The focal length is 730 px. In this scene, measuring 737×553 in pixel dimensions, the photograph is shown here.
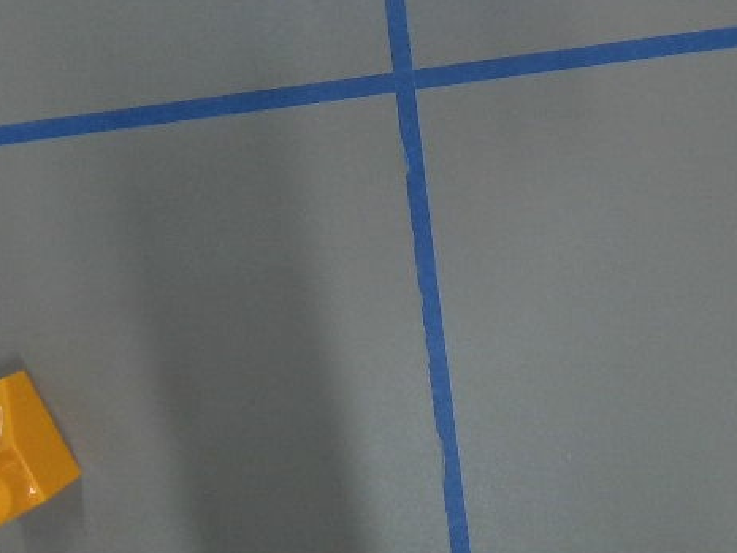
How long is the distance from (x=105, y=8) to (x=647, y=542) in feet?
1.269

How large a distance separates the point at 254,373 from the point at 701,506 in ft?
0.780

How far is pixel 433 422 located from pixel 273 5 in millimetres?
226

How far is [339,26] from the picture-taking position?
1.186 ft

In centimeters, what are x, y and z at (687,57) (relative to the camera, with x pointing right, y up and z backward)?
(15.6, 10.7, -35.0)

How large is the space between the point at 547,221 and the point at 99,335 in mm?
238

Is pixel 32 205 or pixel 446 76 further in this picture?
pixel 32 205

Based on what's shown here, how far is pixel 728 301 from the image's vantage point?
360 mm

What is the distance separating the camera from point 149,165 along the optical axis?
1.235 ft

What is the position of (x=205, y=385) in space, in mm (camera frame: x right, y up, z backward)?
(-84, -56, -385)

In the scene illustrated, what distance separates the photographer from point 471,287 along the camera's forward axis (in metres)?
0.370

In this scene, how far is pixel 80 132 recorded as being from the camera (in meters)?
0.377

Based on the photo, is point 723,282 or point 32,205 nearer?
point 723,282

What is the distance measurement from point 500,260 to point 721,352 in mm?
120

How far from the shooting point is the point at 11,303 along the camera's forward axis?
38.9 centimetres

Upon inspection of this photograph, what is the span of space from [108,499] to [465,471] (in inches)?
7.38

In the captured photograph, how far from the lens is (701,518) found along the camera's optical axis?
0.372 m

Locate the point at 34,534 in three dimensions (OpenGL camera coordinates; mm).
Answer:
(-177, -137, -401)

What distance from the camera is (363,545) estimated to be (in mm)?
387

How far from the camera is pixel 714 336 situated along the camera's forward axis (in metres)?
0.363
